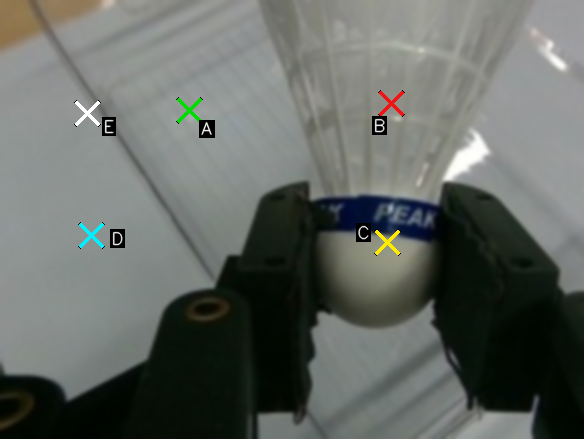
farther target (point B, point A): Point A
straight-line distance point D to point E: 7.8 cm
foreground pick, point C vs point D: Point C
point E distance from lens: 30.2 cm
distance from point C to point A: 23.0 cm
